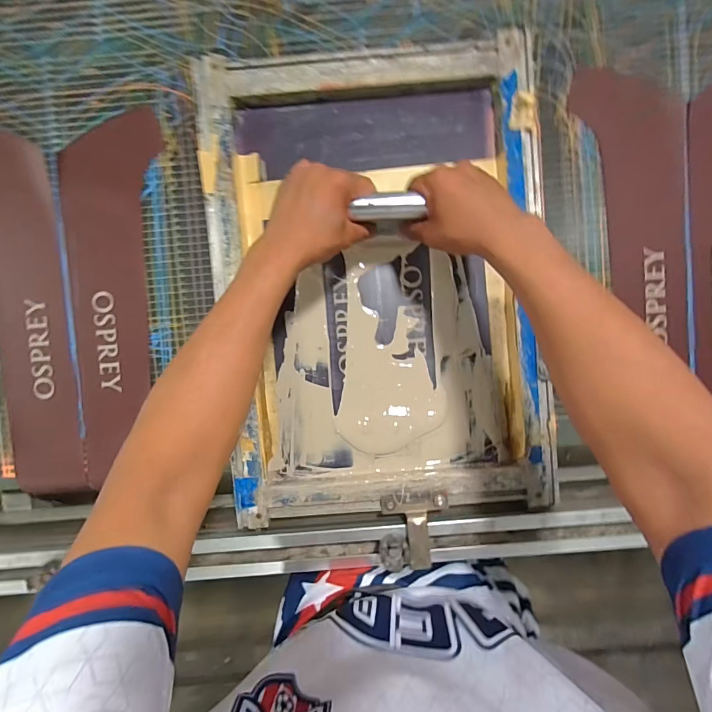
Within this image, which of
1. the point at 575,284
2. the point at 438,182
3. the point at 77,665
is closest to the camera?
the point at 77,665

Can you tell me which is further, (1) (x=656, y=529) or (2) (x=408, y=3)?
(2) (x=408, y=3)

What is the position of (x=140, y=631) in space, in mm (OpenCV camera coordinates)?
(-108, 138, 195)

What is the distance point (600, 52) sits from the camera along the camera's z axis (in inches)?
18.56

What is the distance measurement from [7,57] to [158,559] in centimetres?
60.5

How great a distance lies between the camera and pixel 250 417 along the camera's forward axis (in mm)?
468

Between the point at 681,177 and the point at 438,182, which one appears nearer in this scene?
the point at 438,182

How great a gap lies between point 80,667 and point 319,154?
0.49 metres

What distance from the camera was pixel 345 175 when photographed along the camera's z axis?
0.35 m

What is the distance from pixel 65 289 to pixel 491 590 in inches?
25.23

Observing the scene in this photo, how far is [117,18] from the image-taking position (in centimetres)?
46.4

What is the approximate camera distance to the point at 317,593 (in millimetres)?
446

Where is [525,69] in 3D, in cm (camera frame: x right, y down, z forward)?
(19.6, -33.2, 45.2)

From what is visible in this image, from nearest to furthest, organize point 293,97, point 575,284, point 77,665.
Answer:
point 77,665 → point 575,284 → point 293,97

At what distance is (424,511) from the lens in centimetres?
46.1

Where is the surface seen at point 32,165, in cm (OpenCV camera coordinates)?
(-38.4, -22.7, 46.3)

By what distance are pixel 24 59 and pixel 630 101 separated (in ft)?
2.38

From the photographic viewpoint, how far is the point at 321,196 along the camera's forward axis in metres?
0.34

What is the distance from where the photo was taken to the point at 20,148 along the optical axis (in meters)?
0.47

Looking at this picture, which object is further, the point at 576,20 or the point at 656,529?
the point at 576,20

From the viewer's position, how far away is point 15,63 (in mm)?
461

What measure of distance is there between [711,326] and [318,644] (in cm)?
56.6

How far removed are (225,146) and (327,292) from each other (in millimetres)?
200
